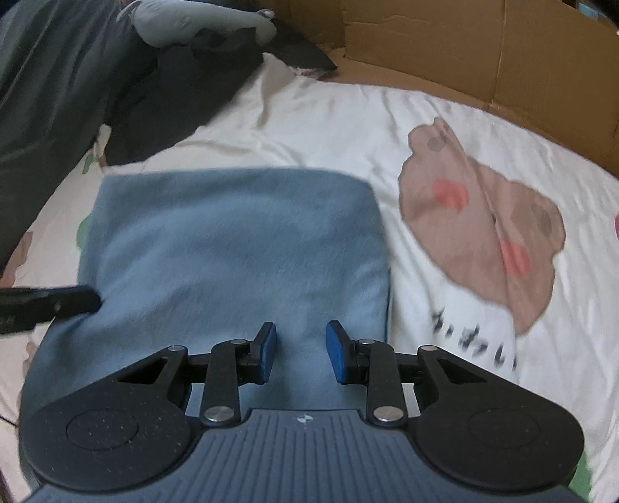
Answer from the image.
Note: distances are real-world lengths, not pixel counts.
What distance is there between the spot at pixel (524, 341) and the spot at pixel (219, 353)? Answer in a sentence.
It's about 19.7 cm.
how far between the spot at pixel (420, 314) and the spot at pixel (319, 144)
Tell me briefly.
Around 19.8 cm.
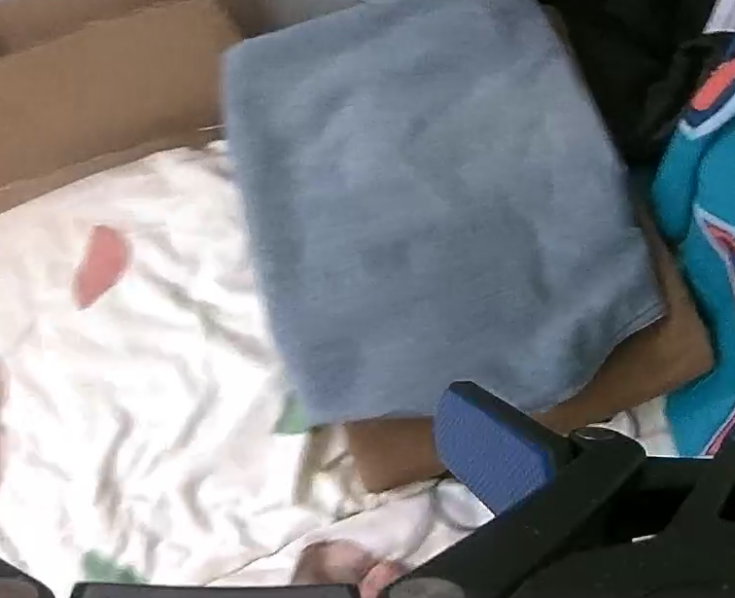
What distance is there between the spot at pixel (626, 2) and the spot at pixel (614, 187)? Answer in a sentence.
It's about 20.8 cm.
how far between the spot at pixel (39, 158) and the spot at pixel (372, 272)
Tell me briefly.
Around 41.3 cm.
